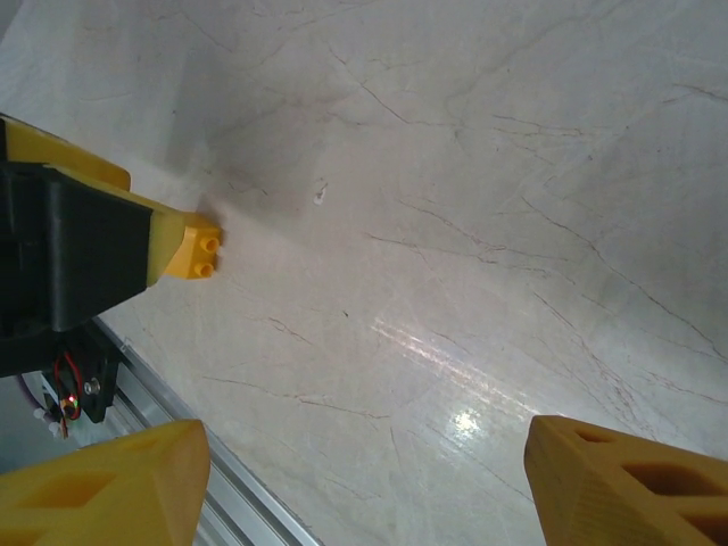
Could you estimate how far the point at (192,67) is from the camera? 268 mm
Give the depth of the point at (158,288) relative to the camera. 305 mm
is the camera less than 100 mm away from the point at (196,390)
Return a boolean. false
Is the point at (341,94) farther from the camera than the point at (87,262)? Return a boolean. true
